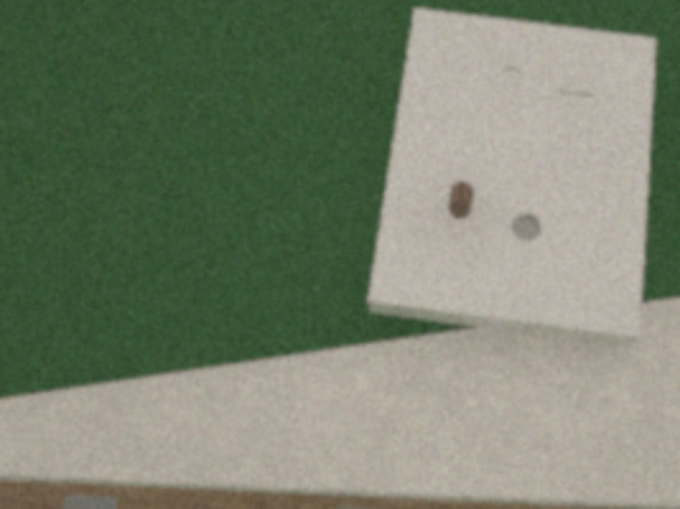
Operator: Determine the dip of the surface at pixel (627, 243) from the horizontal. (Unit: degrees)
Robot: 0
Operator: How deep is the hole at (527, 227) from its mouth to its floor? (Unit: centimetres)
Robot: 1
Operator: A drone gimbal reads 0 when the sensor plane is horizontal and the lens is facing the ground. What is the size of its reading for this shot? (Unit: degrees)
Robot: 17
